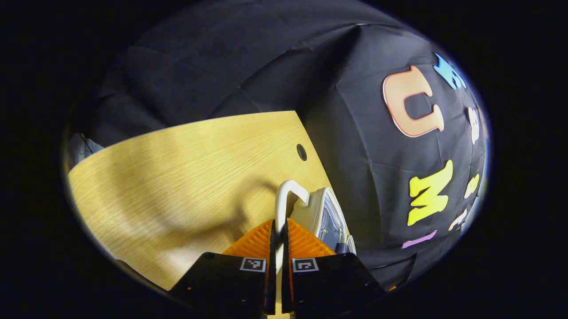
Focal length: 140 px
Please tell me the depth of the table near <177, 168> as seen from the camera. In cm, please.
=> 10.1 centimeters.
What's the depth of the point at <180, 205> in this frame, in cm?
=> 9.2 centimeters.
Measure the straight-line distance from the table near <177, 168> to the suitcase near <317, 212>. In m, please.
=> 0.185 meters.
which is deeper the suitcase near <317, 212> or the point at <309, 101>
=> The point at <309, 101>.
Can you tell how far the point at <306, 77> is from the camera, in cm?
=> 39.7 centimeters.
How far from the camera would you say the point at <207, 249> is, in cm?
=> 9.2 centimeters.
